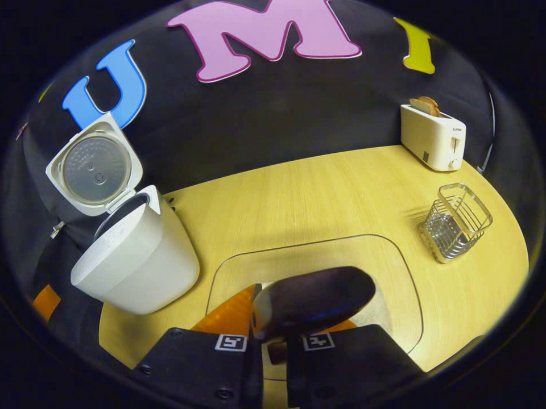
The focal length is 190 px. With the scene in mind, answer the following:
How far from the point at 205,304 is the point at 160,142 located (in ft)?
1.479

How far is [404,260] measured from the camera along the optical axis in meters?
0.234

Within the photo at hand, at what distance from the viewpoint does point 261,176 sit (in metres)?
0.543

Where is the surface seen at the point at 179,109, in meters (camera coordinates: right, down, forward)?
(-0.209, -0.248, 0.323)

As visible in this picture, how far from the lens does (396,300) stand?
188mm

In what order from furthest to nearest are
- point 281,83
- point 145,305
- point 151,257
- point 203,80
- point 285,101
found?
point 285,101, point 281,83, point 203,80, point 145,305, point 151,257

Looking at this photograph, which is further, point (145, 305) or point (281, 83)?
point (281, 83)

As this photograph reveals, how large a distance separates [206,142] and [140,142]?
191 millimetres

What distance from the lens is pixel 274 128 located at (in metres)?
0.431

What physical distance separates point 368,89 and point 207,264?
60.8cm

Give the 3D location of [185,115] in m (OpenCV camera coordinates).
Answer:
(-0.201, -0.238, 0.342)

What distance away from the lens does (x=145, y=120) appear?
31.7 cm

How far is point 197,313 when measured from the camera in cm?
25.7

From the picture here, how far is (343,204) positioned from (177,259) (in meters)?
0.339

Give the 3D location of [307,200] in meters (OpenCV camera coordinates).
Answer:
(0.081, -0.011, 0.415)

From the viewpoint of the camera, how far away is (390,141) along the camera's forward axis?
47.4cm

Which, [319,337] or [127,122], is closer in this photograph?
[319,337]

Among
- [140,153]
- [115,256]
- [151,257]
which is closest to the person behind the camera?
[115,256]

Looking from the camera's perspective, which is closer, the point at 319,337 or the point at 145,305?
the point at 319,337

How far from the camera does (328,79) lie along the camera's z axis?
1.013 feet

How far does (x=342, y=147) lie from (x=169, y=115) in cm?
48.4

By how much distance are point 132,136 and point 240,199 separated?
36.8 cm

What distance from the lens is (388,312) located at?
17.6 cm
